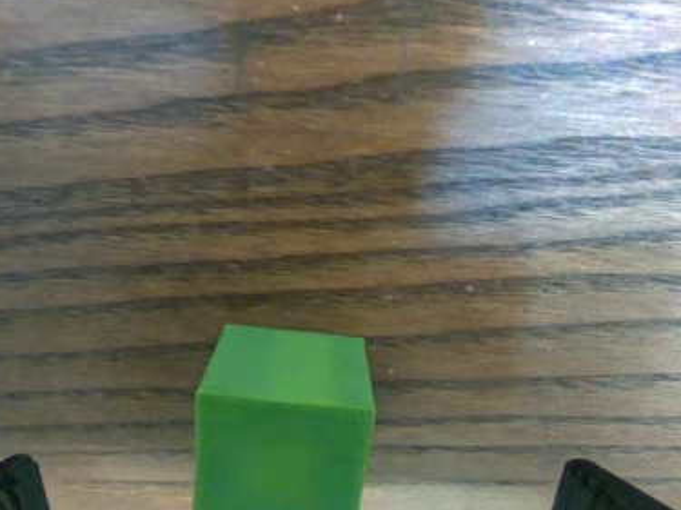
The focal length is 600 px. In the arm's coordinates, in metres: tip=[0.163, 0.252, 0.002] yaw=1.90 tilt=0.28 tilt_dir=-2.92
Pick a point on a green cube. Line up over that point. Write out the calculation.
Green cube: at (282, 436)
Where the gripper would land: (308, 483)
Offset right in the image ≈ -0.003 m
Offset up in the image ≈ 0.014 m
Image right, in the arm's axes = (cos(yaw), sin(yaw)) = (cos(1.90), sin(1.90)) = (-0.323, 0.946)
Image up, in the arm's axes = (-sin(yaw), cos(yaw)) = (-0.946, -0.323)
Move = offset right × image right + offset up × image up = -0.003 × (-0.323, 0.946) + 0.014 × (-0.946, -0.323) = (-0.012, -0.007) m
Goal = tip + move = (0.163, 0.252) + (-0.012, -0.007) = (0.151, 0.245) m
Length of the move = √((-0.012)² + (-0.007)²) = 0.014 m
Lined up to begin with (within 0.02 m)? 0.014 < 0.02, so yes
